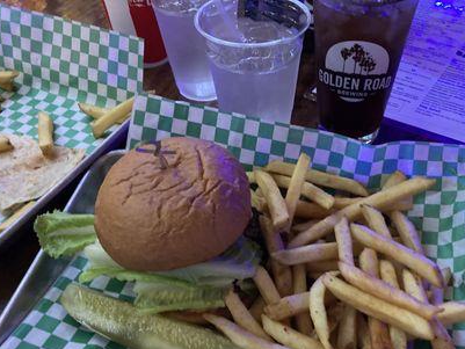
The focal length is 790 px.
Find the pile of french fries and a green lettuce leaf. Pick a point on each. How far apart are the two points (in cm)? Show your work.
Pile of french fries: pixel (340, 300), depth: about 48.0 cm
Green lettuce leaf: pixel (187, 275), depth: about 48.1 cm
Gap across the image: about 9.5 cm
Depth gap = 48.1 - 48.0 = 0.1 cm
Straight-line distance = sqrt(gap across the image^2 + depth gap^2) = sqrt(9.5^2 + 0.1^2) = 9.5 cm
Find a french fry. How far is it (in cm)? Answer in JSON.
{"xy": [356, 209], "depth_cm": 50.9}
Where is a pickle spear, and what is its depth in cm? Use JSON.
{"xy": [155, 334], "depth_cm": 47.1}
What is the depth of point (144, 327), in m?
0.474
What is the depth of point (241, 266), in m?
0.484
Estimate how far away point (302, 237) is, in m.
0.507
